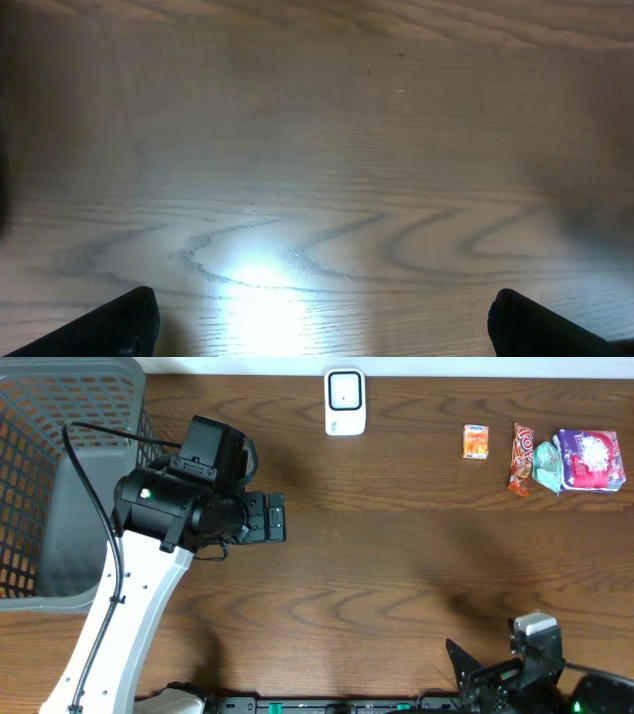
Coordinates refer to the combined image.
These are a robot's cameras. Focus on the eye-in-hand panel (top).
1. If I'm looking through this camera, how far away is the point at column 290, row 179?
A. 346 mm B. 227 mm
A.
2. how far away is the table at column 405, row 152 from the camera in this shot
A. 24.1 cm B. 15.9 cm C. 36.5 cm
C.
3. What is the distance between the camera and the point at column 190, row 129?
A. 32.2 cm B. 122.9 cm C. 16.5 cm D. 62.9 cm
A.
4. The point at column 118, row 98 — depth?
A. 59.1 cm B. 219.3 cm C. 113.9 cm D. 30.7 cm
D.
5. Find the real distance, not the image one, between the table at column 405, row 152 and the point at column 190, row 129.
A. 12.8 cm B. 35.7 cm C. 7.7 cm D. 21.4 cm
D.
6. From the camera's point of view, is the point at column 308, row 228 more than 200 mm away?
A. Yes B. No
A.
